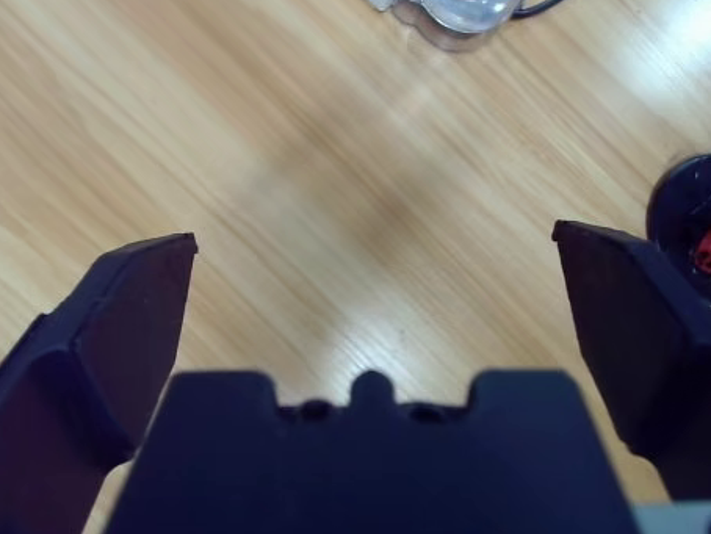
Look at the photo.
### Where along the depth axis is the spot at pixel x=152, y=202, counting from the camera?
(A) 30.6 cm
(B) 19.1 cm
A

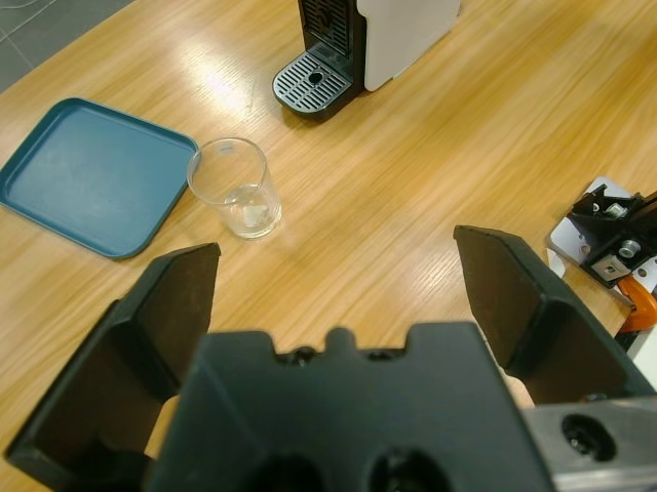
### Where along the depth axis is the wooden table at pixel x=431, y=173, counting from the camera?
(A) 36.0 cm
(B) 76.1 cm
A

